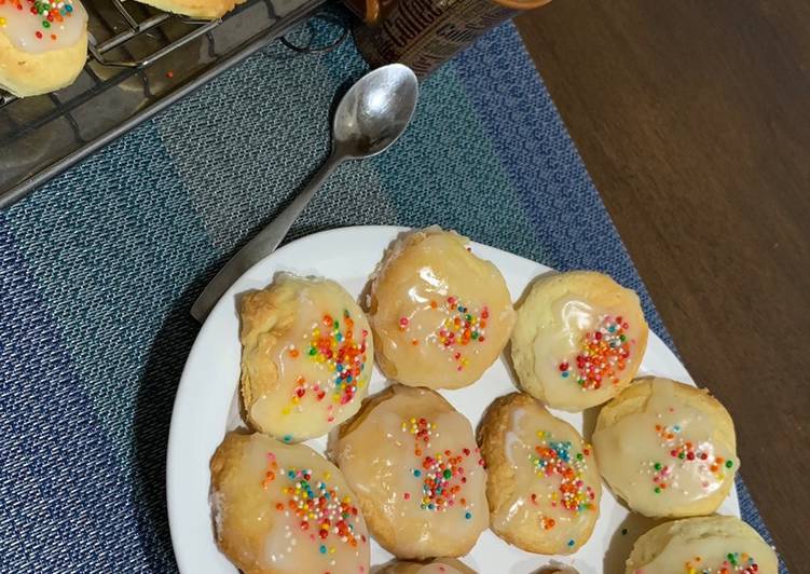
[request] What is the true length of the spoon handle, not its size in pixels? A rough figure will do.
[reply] 9 cm
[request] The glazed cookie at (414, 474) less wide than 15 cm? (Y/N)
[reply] Y
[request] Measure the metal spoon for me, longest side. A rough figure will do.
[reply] 14 cm
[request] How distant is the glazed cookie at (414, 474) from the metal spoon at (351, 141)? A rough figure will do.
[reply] 15 cm
